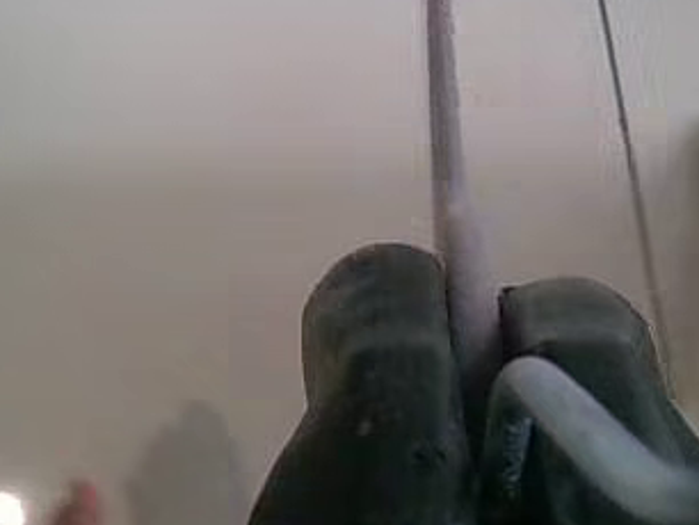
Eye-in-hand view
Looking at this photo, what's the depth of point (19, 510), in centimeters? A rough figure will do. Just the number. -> 79
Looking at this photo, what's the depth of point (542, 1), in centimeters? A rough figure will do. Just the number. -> 60
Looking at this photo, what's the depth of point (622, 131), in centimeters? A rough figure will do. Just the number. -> 61
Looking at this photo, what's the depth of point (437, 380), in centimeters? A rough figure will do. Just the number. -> 7
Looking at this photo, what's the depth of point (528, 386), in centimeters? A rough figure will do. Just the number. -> 7
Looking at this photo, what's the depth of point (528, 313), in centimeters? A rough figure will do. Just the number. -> 8
